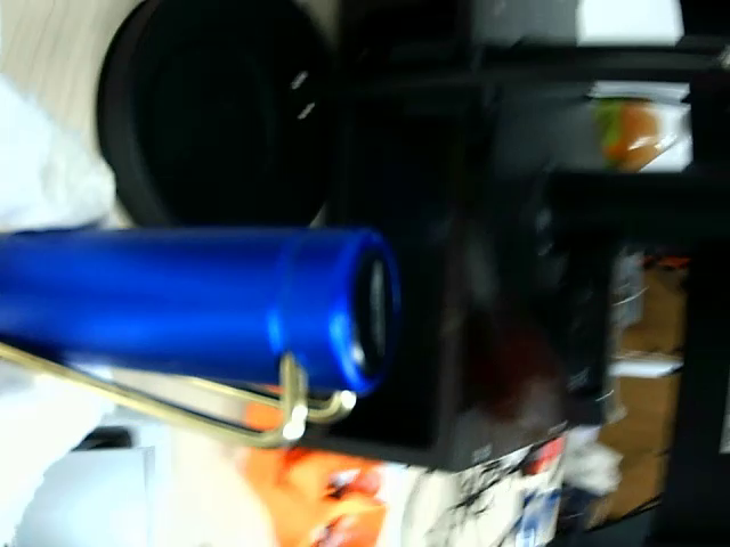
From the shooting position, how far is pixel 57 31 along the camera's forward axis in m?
0.249

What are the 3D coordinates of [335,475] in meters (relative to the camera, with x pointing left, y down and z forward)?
(0.038, 0.119, 0.419)

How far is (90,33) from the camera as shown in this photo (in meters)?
0.266

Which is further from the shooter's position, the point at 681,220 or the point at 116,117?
the point at 681,220

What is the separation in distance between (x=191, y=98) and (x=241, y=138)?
41 mm

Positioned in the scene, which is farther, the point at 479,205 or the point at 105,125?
the point at 479,205

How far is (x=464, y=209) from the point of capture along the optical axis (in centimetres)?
32.8

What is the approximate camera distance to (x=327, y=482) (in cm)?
41.2

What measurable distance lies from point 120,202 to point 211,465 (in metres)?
0.147

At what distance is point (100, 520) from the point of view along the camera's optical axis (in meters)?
0.275

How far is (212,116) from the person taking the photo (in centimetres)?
33.2

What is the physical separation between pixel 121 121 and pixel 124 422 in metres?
0.138

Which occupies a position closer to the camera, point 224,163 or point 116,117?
point 116,117

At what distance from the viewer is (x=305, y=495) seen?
39.4cm

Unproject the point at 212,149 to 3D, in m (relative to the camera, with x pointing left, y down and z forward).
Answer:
(0.094, -0.072, 0.333)

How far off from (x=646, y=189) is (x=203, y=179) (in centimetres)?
23.9

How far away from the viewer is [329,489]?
1.353 feet

